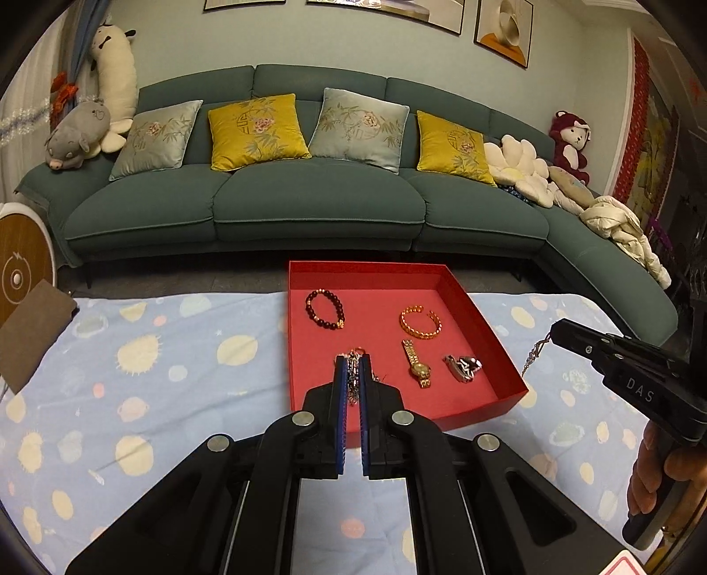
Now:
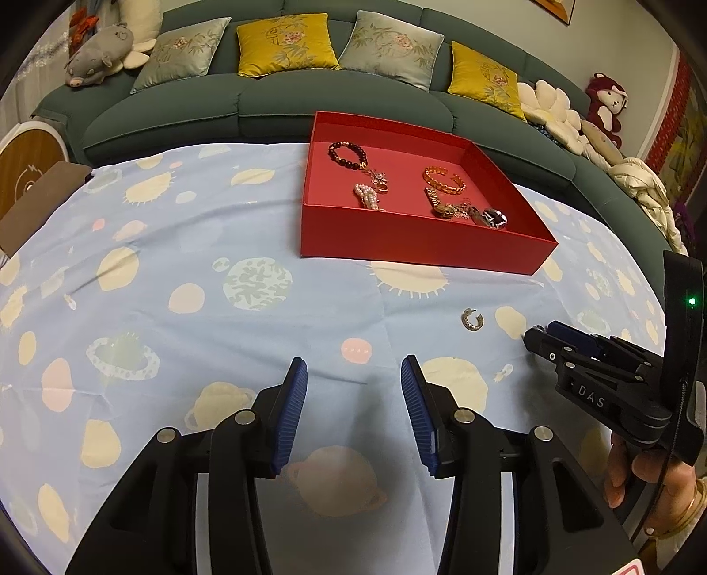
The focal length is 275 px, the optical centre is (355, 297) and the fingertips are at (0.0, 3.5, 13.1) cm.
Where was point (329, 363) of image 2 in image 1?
[330, 539]
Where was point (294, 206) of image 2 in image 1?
[282, 393]
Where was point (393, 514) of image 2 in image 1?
out of view
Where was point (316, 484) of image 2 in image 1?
out of view
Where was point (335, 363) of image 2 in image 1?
[335, 540]
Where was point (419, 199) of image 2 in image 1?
[396, 354]
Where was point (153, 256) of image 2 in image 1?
[164, 445]
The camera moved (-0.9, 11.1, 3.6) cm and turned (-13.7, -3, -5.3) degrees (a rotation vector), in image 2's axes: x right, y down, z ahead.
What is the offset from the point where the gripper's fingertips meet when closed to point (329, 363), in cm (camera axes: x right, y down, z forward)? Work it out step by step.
Match in image 1: (330, 539)
Lens distortion: too large to triangulate
Depth ≈ 16.2 cm
Right of the camera = (x - centre x) × depth / focal length = (329 - 355) × 16.2 / 275 = -1.5 cm
Down from the camera = (y - centre y) × depth / focal length = (363 - 297) × 16.2 / 275 = 3.9 cm
Offset = (right, down, depth) - fingertips = (-1.5, 3.9, 16.2) - (0.0, 3.5, 13.1) = (-1.5, 0.4, 3.1) cm
Between the fingers? no
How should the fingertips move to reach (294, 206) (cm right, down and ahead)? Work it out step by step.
Match in image 1: (282, 393)
Lens distortion: too large to triangulate
Depth ≈ 24.5 cm
Right of the camera ≈ -5.7 cm
Down from the camera ≈ -8.5 cm
Offset = (right, down, depth) - fingertips = (-5.7, -8.5, 24.5) - (0.0, 3.5, 13.1) = (-5.7, -12.0, 11.4) cm
Between the fingers? no
